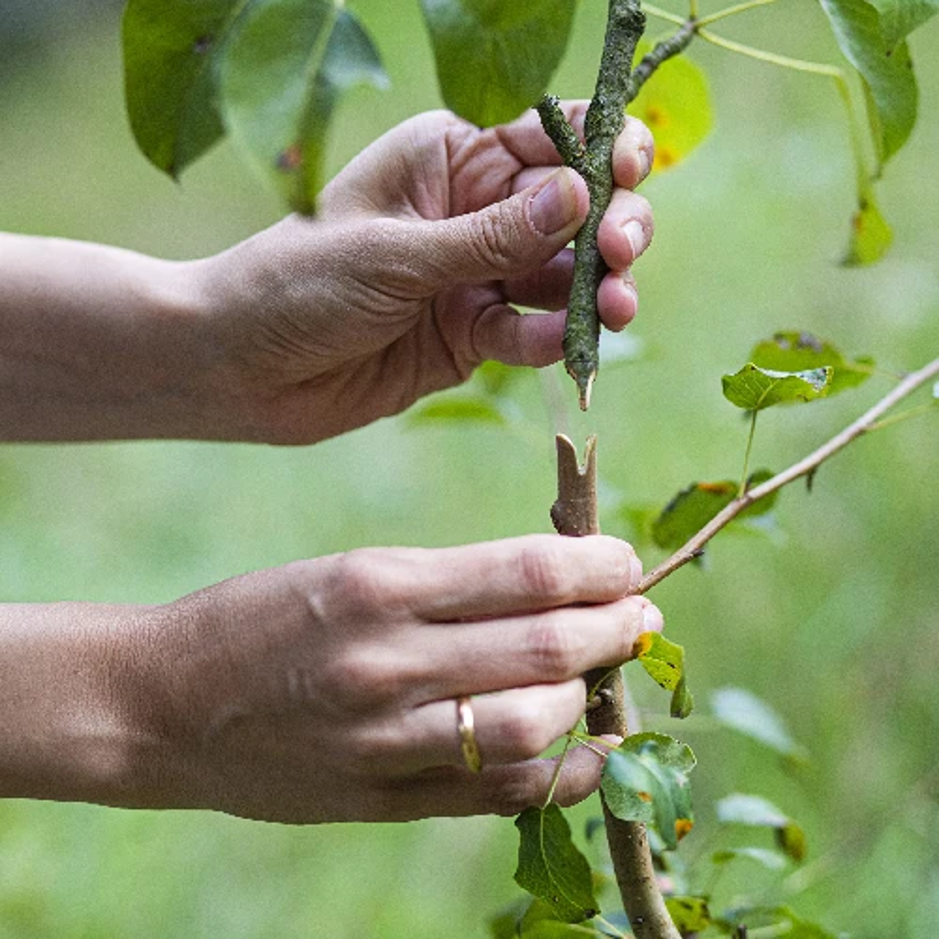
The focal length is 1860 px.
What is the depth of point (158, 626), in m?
0.531
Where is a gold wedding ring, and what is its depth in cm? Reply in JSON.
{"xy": [468, 735], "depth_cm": 47.5}
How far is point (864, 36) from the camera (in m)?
0.499
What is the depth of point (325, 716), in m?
0.486
